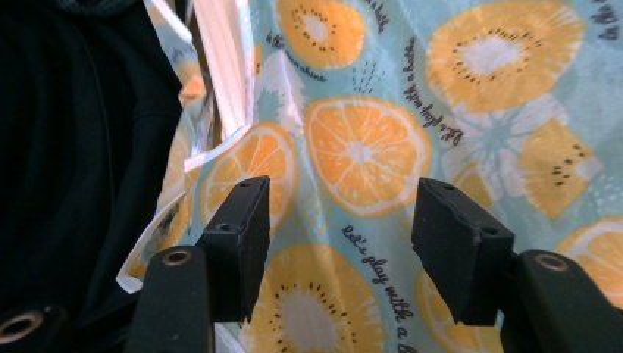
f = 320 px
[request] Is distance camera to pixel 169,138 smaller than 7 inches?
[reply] no
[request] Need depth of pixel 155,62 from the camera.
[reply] I'd estimate 9.2 inches.
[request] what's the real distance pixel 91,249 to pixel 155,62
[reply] About 5.4 inches, straight-line.
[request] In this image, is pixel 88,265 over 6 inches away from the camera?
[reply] yes
